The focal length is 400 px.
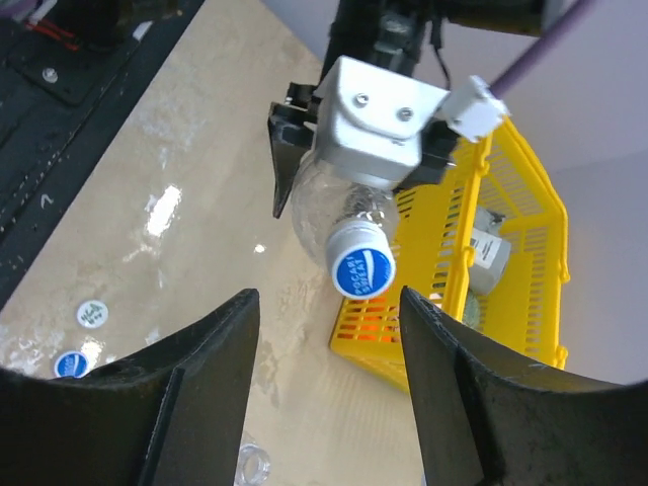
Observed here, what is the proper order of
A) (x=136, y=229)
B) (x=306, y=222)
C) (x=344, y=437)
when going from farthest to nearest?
1. (x=344, y=437)
2. (x=136, y=229)
3. (x=306, y=222)

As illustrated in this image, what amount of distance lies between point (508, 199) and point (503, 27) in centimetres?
62.3

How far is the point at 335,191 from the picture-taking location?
0.662ft

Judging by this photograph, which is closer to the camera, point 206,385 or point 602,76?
point 206,385

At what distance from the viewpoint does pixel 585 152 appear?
31.07 inches

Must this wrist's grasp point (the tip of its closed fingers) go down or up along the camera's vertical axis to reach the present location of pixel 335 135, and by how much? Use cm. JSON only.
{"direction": "up", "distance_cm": 6.4}

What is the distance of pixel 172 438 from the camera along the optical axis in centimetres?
6.9

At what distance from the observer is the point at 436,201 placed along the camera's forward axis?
60.3 cm

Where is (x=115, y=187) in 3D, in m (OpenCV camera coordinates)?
(-0.248, -0.070, 0.453)

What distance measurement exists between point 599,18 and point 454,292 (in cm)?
47.2

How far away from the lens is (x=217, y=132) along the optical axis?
1.813ft

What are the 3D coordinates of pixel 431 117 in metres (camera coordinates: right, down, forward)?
(0.044, -0.058, 0.175)

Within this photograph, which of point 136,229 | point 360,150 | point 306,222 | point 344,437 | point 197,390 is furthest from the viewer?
point 344,437

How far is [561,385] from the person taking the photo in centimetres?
5.9

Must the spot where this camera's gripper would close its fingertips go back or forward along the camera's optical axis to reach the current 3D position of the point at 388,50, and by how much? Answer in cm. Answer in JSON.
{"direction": "forward", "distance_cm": 7.5}

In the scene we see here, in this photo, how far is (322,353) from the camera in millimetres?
619

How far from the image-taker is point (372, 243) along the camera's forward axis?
6.95 inches

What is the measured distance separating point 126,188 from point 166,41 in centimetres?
21.6

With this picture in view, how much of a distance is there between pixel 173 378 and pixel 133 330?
1.395 ft

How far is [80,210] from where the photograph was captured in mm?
425

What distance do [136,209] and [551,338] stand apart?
655mm

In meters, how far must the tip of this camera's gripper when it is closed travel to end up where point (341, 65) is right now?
0.097

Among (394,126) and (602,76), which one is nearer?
(394,126)

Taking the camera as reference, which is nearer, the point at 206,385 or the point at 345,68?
the point at 206,385

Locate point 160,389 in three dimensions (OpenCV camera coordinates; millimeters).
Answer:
(-28, 23, 64)

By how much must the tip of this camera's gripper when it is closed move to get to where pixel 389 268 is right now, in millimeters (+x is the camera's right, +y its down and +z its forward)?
(27, -9, 30)

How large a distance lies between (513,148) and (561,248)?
21.5 centimetres
